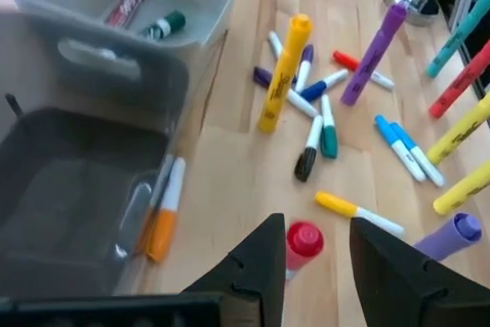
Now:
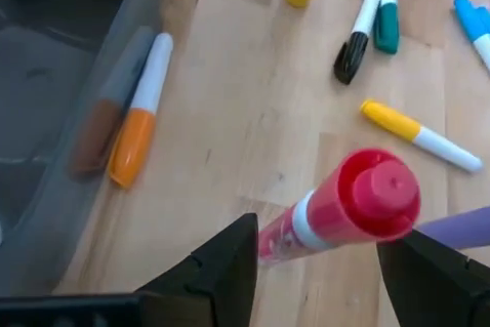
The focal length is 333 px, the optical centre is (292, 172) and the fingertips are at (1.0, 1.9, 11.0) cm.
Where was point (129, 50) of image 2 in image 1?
[162, 171]
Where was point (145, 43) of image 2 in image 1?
[168, 165]
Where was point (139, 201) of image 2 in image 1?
[166, 272]
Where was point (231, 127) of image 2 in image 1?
[226, 218]
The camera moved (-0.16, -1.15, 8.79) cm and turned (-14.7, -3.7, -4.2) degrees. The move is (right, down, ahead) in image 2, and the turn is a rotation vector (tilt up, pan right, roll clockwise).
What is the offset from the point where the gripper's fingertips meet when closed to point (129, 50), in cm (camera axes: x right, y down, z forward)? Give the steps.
Match in image 1: (162, 171)
Lens distortion: small
Without the rotation = (162, 171) rotated by (14.7, 3.7, 4.2) degrees = (186, 76)
Shift in x = 186 − 129 = 57 px
Pixels from centre = 186 − 292 = -106 px
Depth = (focal length × move right − pixels from centre × move ahead) ÷ shift = (333 × (-0.16) − (-106) × 8.79) ÷ 57 = (-53.28 − (-931.74)) ÷ 57 = 878.46 ÷ 57 = 15.4 cm
Right of the camera = (x − centre x) × depth ÷ focal length = (129 − 292) × 15.4 ÷ 333 = -7.5 cm
Down from the camera = (y − centre y) × depth ÷ focal length = (50 − 172) × 15.4 ÷ 333 = -5.6 cm
From the fingertips = (right, down, depth) − fingertips = (-7.5, -5.6, 15.4) − (1.0, 1.9, 11.0) = (-8.5, -7.5, 4.4) cm
Between the fingers? no
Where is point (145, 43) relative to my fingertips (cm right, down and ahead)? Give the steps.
Match in image 1: (168, 165)
Lens distortion: small
Without the rotation = (168, 165) rotated by (14.7, 3.7, 4.2) degrees = (191, 70)
Shift in x = 191 − 145 = 46 px
Pixels from centre = 191 − 292 = -101 px
Depth = (focal length × move right − pixels from centre × move ahead) ÷ shift = (333 × (-0.16) − (-101) × 8.79) ÷ 46 = (-53.28 − (-887.79)) ÷ 46 = 834.51 ÷ 46 = 18.1 cm
Right of the camera = (x − centre x) × depth ÷ focal length = (145 − 292) × 18.1 ÷ 333 = -8.0 cm
Down from the camera = (y − centre y) × depth ÷ focal length = (43 − 172) × 18.1 ÷ 333 = -7.0 cm
From the fingertips = (right, down, depth) − fingertips = (-8.0, -7.0, 18.1) − (1.0, 1.9, 11.0) = (-9.0, -8.9, 7.1) cm
Between the fingers? no
